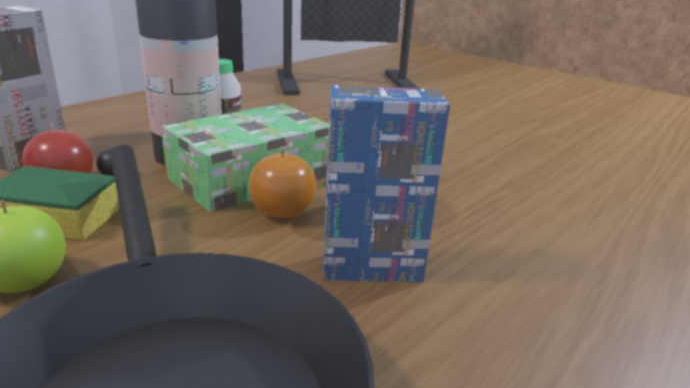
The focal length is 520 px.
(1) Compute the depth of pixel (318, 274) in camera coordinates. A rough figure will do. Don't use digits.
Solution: Forty-six centimetres.
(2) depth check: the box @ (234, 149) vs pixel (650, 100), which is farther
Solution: Pixel (650, 100).
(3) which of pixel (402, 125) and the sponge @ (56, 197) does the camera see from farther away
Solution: The sponge @ (56, 197).
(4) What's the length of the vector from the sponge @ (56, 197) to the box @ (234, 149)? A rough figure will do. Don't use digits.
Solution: Seventeen centimetres.
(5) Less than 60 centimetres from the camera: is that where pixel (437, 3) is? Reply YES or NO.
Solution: NO.
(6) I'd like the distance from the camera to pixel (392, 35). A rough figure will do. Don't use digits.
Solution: One hundred centimetres.
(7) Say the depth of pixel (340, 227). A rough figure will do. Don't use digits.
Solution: Forty-three centimetres.
